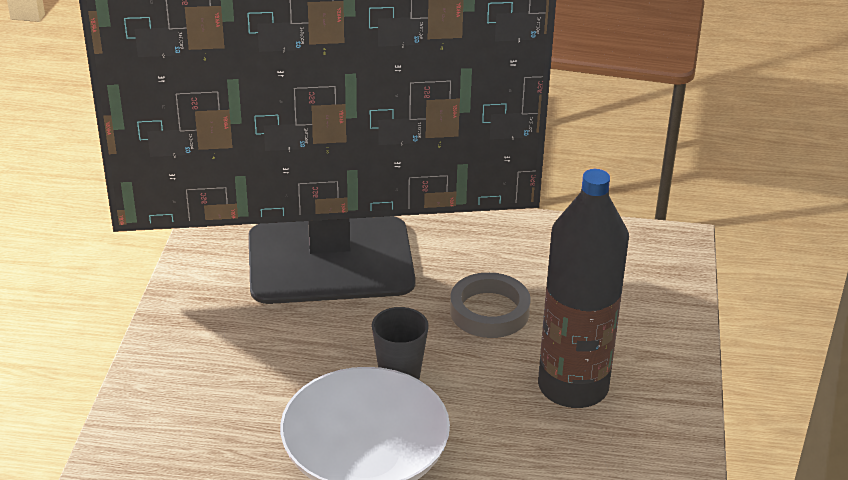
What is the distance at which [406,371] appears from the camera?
5.565 ft

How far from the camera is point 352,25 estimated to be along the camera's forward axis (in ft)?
5.598

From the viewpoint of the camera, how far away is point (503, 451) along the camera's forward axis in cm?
165.1

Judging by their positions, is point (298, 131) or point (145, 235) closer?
point (298, 131)

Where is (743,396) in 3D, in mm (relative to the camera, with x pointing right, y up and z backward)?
(691, -338, -3057)

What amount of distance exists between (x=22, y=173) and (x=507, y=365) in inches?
88.55

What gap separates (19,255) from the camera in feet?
11.166

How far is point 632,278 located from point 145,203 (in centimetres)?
65.4

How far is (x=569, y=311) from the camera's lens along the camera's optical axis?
162.2 centimetres

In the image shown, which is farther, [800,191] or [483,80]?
[800,191]

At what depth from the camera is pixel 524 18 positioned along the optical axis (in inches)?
68.03

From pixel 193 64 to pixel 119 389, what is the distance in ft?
1.330

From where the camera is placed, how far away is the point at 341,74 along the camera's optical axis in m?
1.746

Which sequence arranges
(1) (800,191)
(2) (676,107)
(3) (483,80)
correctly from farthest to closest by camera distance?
(1) (800,191) → (2) (676,107) → (3) (483,80)

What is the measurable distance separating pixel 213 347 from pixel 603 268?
0.520m

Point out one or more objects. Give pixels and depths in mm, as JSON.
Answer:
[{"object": "monitor", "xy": [318, 125], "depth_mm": 1788}, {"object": "bowl", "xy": [365, 426], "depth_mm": 1673}]

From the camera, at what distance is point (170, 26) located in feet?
5.508

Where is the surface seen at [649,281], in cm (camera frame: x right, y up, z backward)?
(30.4, -5.6, -190.4)
